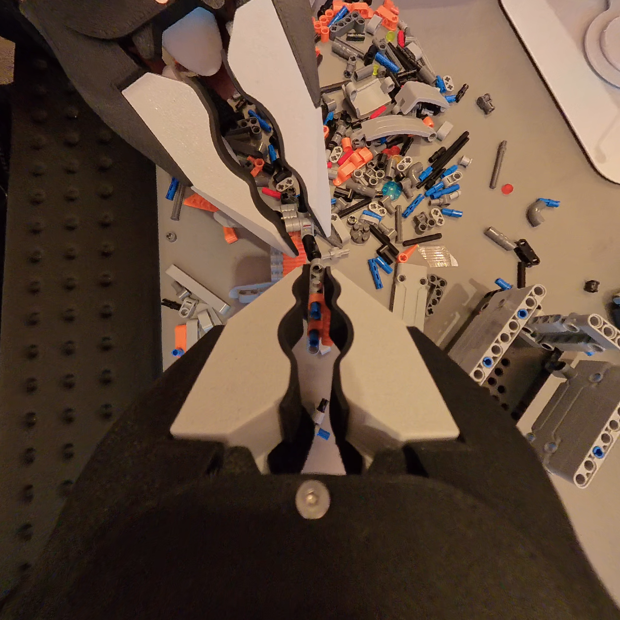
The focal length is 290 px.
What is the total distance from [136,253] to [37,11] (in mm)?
134

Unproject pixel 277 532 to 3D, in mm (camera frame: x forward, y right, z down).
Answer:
(47, -5, 34)

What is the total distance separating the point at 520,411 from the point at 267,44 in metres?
0.243

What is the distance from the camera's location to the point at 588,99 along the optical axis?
0.791 feet

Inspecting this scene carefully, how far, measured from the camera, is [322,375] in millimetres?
218

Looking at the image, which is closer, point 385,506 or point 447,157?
point 385,506

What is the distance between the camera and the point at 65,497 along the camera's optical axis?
0.188m

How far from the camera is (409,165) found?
0.229 m

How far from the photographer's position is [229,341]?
0.089 meters

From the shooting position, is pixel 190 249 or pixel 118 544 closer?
pixel 118 544

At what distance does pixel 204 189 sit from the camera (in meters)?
0.137

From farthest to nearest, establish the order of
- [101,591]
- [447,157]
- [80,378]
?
1. [447,157]
2. [80,378]
3. [101,591]

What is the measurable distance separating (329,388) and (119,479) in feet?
0.552

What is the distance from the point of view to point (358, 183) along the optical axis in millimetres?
225

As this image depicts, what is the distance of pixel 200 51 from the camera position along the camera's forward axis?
124 mm

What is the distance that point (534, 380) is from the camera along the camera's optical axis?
19.4 centimetres

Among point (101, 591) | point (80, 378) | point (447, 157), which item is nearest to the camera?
point (101, 591)

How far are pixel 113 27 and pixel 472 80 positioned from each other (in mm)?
279

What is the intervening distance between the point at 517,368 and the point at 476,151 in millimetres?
179

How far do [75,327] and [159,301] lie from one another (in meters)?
0.052

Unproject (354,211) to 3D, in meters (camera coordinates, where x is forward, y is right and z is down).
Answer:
(0.233, 0.036, -0.080)

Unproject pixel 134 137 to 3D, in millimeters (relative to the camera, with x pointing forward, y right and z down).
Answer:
(121, -73, -73)

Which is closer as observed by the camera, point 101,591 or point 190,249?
point 101,591
